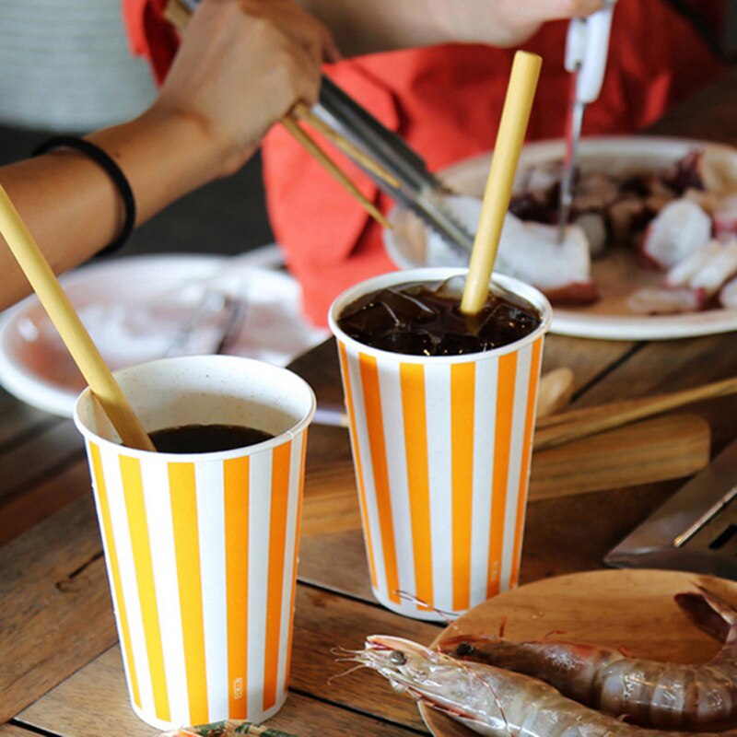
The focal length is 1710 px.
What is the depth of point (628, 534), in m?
0.78
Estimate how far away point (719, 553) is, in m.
0.74
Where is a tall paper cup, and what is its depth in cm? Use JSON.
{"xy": [202, 538], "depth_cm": 62.3}
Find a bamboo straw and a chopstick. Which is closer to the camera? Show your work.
Bamboo straw: at (501, 179), depth: about 66.0 cm
Chopstick: at (332, 169), depth: about 88.8 cm
Compare the depths: 66.0 < 88.8
Closer: bamboo straw
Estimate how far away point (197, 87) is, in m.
1.00
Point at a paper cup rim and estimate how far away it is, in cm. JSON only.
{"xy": [215, 453], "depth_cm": 60.6}
